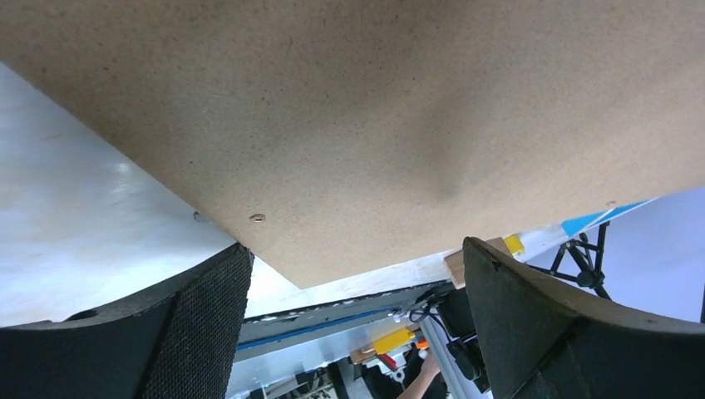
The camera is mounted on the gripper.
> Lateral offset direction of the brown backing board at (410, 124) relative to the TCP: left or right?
right
